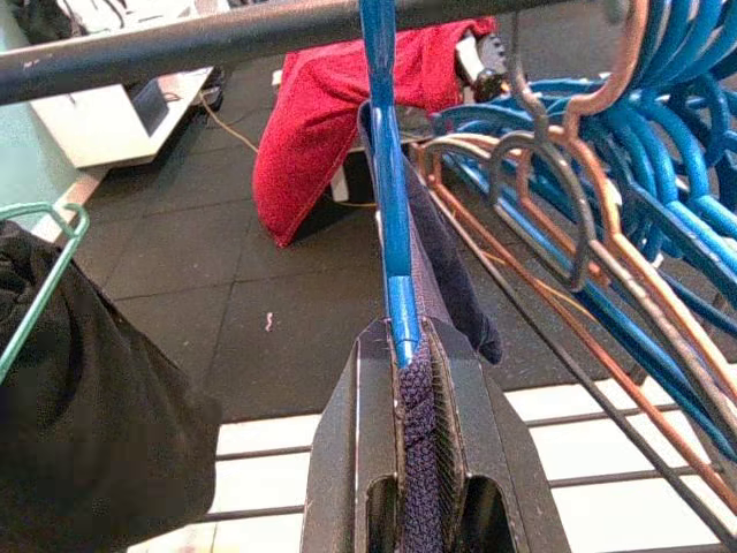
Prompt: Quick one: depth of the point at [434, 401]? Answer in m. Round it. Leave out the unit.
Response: 0.08

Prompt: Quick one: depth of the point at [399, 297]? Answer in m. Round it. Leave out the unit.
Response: 0.10

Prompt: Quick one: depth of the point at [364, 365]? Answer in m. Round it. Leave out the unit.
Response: 0.08

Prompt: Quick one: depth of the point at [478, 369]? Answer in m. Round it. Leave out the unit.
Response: 0.09

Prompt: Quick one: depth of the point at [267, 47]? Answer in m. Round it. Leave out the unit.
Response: 0.19

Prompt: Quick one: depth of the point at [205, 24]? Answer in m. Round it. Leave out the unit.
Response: 0.18

